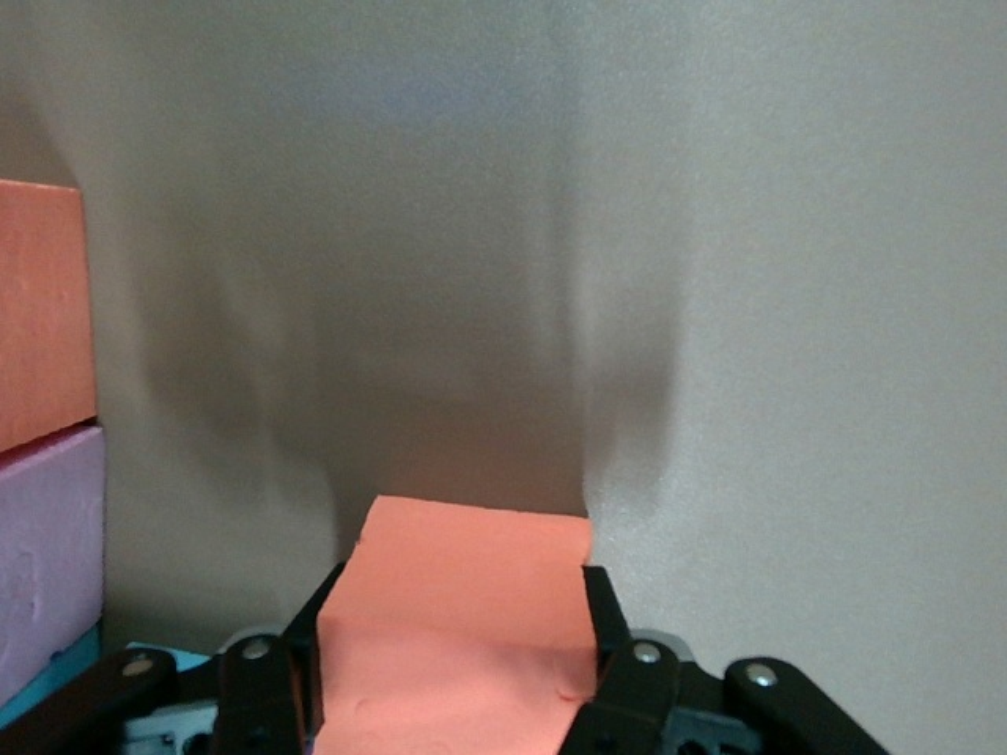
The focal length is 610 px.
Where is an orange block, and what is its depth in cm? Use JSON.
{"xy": [47, 354], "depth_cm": 15.2}
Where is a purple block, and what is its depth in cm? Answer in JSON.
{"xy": [54, 475], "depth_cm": 15.7}
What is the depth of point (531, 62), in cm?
14.6
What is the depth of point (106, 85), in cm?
15.1
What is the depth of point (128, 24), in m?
0.147
